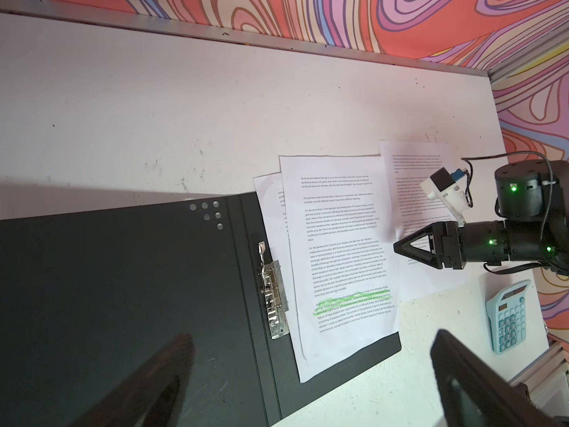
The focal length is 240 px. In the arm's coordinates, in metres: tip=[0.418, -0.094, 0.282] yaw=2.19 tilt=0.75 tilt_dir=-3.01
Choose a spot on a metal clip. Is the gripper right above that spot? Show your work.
Metal clip: at (274, 290)
Where the gripper would land: (228, 284)
Offset right in the image: about 0.064 m
Offset up in the image: about -0.009 m
Image right, in the arm's axes = (cos(yaw), sin(yaw)) = (cos(2.19), sin(2.19)) = (-0.580, 0.814)
Image up, in the arm's axes = (-sin(yaw), cos(yaw)) = (-0.814, -0.580)
Move = offset right * image right + offset up * image up = 0.064 * (-0.580, 0.814) + (-0.009) * (-0.814, -0.580) = (-0.030, 0.057) m
Target = tip + move = (0.418, -0.094) + (-0.030, 0.057) = (0.388, -0.037) m
Length of the move = sqrt((-0.030)^2 + 0.057^2) = 0.064 m
Lined up (within 0.02 m)? 0.064 >= 0.02, so no
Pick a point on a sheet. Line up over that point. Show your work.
Sheet: at (341, 234)
Where the gripper would land: (228, 284)
Offset right in the image: about 0.182 m
Offset up in the image: about 0.071 m
Image right, in the arm's axes = (cos(yaw), sin(yaw)) = (cos(2.19), sin(2.19)) = (-0.580, 0.814)
Image up, in the arm's axes = (-sin(yaw), cos(yaw)) = (-0.814, -0.580)
Move = offset right * image right + offset up * image up = 0.182 * (-0.580, 0.814) + 0.071 * (-0.814, -0.580) = (-0.163, 0.107) m
Target = tip + move = (0.418, -0.094) + (-0.163, 0.107) = (0.255, 0.013) m
Length of the move = sqrt((-0.163)^2 + 0.107^2) = 0.195 m
Lined up before the move (within 0.02 m)? 0.195 >= 0.02, so no
